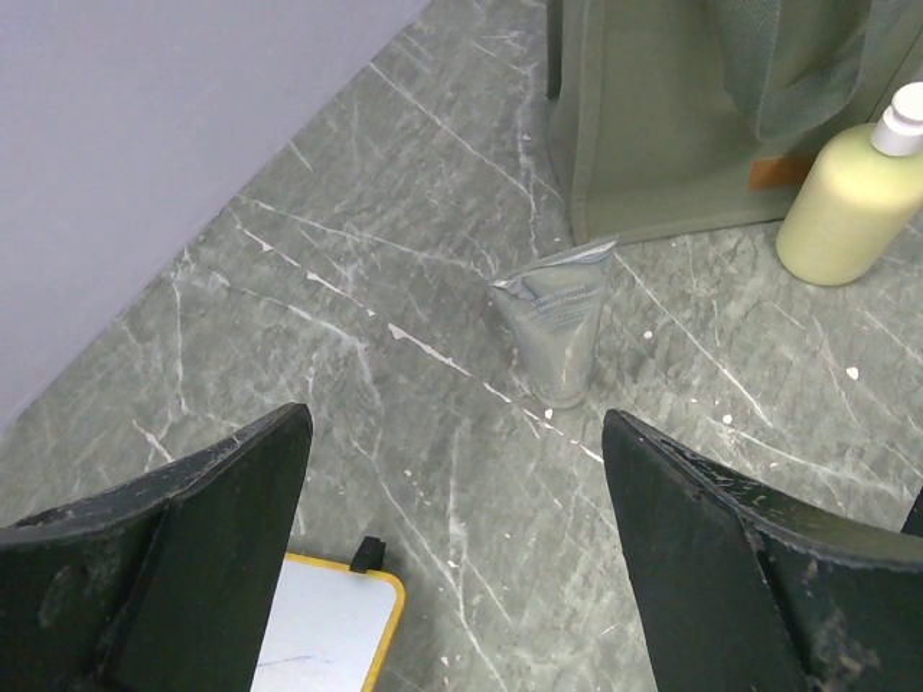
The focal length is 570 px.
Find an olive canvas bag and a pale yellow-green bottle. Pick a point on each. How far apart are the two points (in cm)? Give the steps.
Olive canvas bag: at (649, 130), depth: about 41.7 cm
Pale yellow-green bottle: at (844, 209), depth: about 40.0 cm
Gap across the image: about 14.8 cm
Depth gap = 41.7 - 40.0 = 1.7 cm
Distance = sqrt(gap across the image^2 + depth gap^2) = sqrt(14.8^2 + 1.7^2) = 14.9 cm
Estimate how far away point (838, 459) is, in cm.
42.3
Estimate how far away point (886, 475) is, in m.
0.41
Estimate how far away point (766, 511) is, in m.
0.08
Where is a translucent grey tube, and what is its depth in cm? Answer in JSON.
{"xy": [555, 325], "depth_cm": 35.6}
